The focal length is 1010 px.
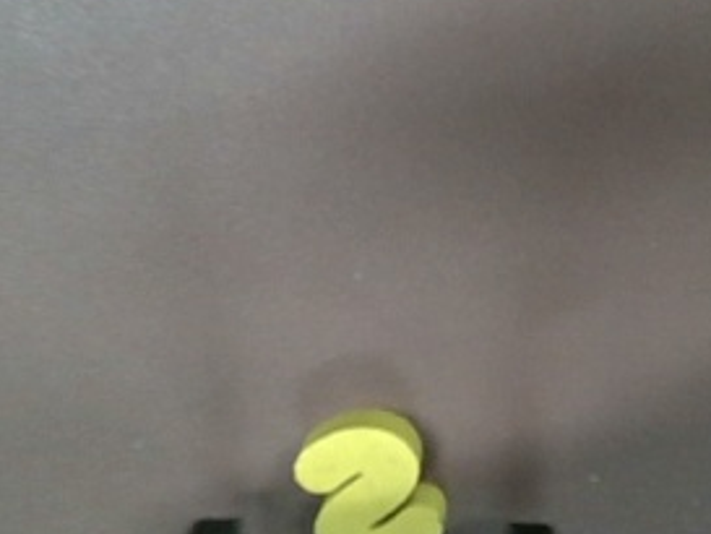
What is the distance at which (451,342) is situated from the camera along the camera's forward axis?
159 millimetres

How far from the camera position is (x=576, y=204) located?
0.491ft

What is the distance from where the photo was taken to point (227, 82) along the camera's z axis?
0.152 m

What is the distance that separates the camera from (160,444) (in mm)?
170

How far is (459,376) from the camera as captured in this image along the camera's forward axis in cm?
16.0

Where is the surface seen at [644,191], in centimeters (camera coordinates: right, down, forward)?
(4.3, -1.1, 14.8)

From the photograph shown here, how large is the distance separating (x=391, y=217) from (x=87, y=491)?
0.070 metres

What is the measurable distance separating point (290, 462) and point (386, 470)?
0.019 meters

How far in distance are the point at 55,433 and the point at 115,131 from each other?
0.052 meters

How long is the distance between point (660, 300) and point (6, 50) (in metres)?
0.106

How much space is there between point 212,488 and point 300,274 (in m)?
0.040

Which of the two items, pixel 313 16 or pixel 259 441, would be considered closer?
pixel 313 16

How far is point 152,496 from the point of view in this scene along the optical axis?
6.81 inches

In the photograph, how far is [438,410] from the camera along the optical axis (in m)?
0.162

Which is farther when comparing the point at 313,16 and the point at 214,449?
the point at 214,449

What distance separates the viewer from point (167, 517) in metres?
0.174

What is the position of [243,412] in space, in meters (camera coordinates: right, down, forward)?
(-0.018, 0.023, 0.167)

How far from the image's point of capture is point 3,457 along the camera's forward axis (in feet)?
0.573

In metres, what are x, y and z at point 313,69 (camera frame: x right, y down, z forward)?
(-0.006, -0.029, 0.149)

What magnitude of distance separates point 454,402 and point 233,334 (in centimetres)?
3.7
